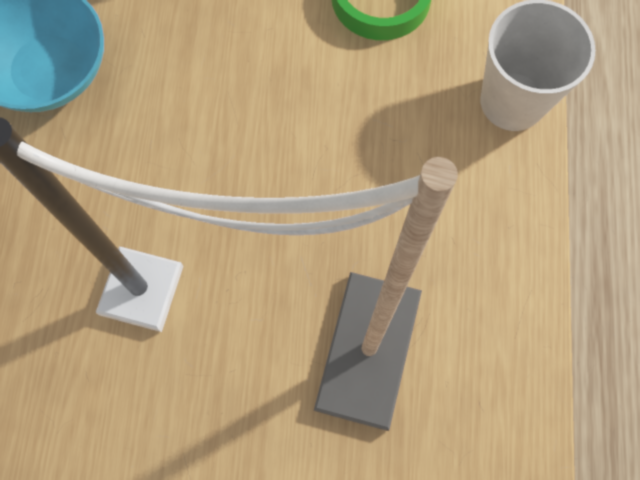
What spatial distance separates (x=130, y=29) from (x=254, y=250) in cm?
24.3

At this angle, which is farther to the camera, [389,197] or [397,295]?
[397,295]

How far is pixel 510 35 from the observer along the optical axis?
2.101ft

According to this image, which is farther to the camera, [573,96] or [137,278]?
[573,96]

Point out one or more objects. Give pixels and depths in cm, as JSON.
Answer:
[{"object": "cup", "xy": [533, 60], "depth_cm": 67.0}]

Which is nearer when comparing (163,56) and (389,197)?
(389,197)

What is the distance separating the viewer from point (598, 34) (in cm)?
168.4

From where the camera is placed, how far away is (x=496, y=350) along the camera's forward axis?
2.038 ft

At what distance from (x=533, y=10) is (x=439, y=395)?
317mm

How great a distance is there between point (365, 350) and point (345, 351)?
0.074ft

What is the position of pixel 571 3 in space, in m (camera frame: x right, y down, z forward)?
(0.557, -0.524, 1.707)

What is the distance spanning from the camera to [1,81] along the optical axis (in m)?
0.679

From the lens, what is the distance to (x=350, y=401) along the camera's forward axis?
594 mm

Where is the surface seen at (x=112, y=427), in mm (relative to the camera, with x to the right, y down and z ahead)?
(-162, 147, 602)

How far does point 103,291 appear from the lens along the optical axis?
621mm

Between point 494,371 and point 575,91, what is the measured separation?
1.182 metres

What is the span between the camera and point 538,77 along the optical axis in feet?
2.233

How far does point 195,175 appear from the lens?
2.182 feet
